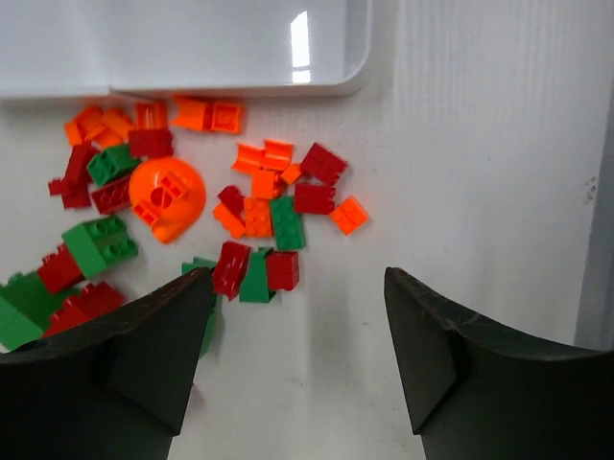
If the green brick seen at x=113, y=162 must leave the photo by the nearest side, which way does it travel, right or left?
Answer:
Left
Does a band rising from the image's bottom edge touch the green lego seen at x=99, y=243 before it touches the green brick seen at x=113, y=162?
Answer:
Yes
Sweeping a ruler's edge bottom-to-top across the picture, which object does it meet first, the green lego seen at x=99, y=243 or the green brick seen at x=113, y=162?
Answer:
The green lego
